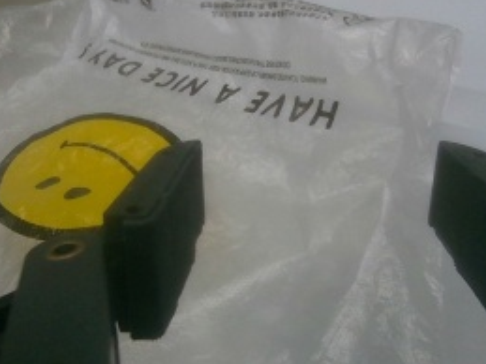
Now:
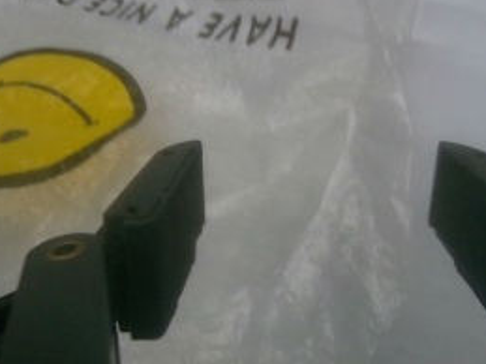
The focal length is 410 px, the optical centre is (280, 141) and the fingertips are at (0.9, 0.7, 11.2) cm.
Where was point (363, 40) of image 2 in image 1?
[397, 125]
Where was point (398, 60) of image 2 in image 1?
[429, 142]
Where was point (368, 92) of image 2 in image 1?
[402, 172]
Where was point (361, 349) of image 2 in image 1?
out of view
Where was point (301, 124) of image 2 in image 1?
[339, 198]
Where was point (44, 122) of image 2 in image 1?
[103, 182]
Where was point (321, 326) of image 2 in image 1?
out of view
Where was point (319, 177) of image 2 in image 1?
[357, 248]
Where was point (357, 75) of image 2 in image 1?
[392, 156]
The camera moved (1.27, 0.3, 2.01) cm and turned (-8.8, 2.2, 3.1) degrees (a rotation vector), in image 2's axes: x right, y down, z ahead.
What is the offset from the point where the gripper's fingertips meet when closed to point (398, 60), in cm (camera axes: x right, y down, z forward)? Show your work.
Match in image 1: (429, 142)
Lens distortion: small
Without the rotation = (429, 142) rotated by (8.8, -2.2, -3.1) degrees = (411, 71)
Parallax in x = 411 - 398 = 13 px
Pixels from centre = 411 - 280 = 131 px
Depth = (focal length · move right - pixels from centre · move ahead) / parallax = (410 · 1.27 - 131 · 2.01) / 13 = (520.7 - 263.31) / 13 = 257.39 / 13 = 19.8 cm
Right of the camera = (x - centre x) · depth / focal length = (398 - 280) · 19.8 / 410 = 5.7 cm
Down from the camera = (y - centre y) · depth / focal length = (60 - 141) · 19.8 / 410 = -3.9 cm
From the fingertips = (right, down, depth) - fingertips = (5.7, -3.9, 19.8) - (0.9, 0.7, 11.2) = (4.8, -4.6, 8.6) cm
Between the fingers? no
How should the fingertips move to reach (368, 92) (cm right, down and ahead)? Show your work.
Match in image 1: (402, 172)
Lens distortion: small
Without the rotation = (402, 172) rotated by (8.8, -2.2, -3.1) degrees = (385, 103)
Parallax in x = 385 - 368 = 17 px
Pixels from centre = 385 - 280 = 105 px
Depth = (focal length · move right - pixels from centre · move ahead) / parallax = (410 · 1.27 - 105 · 2.01) / 17 = (520.7 - 211.05) / 17 = 309.65 / 17 = 18.2 cm
Right of the camera = (x - centre x) · depth / focal length = (368 - 280) · 18.2 / 410 = 3.9 cm
Down from the camera = (y - centre y) · depth / focal length = (92 - 141) · 18.2 / 410 = -2.2 cm
From the fingertips = (right, down, depth) - fingertips = (3.9, -2.2, 18.2) - (0.9, 0.7, 11.2) = (3.0, -2.9, 7.0) cm
Between the fingers? no
